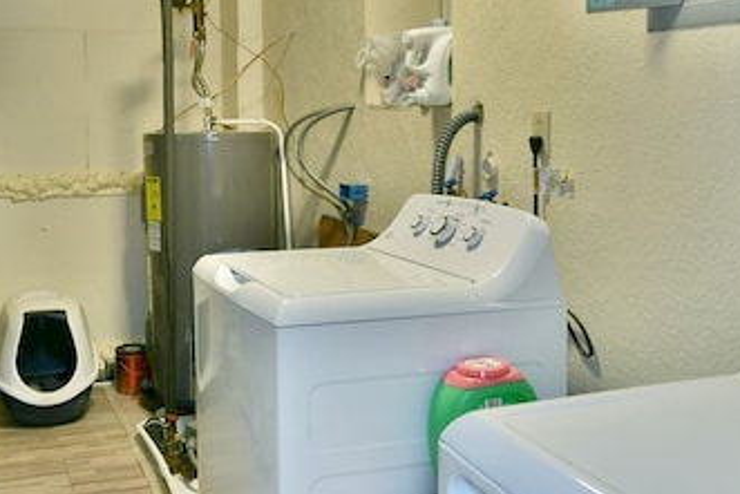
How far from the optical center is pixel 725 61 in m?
1.64

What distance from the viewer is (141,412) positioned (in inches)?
136

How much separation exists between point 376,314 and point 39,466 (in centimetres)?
182

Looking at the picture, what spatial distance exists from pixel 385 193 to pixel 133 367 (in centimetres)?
149

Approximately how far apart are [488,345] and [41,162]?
2572 mm

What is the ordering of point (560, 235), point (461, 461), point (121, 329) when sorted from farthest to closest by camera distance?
point (121, 329) → point (560, 235) → point (461, 461)

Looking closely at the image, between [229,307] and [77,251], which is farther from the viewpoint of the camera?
[77,251]

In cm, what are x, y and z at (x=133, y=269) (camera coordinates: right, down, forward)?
(-111, 11, 388)

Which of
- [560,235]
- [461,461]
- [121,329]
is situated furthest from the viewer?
[121,329]

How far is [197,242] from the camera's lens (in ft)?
10.7

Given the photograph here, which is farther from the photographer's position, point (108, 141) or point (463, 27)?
point (108, 141)

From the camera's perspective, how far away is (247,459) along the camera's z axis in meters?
1.75

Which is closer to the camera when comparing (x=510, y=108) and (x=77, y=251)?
(x=510, y=108)

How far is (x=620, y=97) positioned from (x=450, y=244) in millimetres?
473

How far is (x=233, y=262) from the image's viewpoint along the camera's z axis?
6.39 feet

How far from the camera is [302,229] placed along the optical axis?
3543mm

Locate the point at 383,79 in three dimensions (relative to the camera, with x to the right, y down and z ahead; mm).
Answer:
(42, -549, 2770)

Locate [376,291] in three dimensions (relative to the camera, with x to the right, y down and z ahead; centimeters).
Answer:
(1, 8, 167)

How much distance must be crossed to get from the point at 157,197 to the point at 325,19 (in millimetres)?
973

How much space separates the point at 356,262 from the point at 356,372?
0.43 metres

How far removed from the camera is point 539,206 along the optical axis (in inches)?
84.0

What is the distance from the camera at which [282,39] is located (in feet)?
11.7

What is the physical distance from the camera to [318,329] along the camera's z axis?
62.5 inches
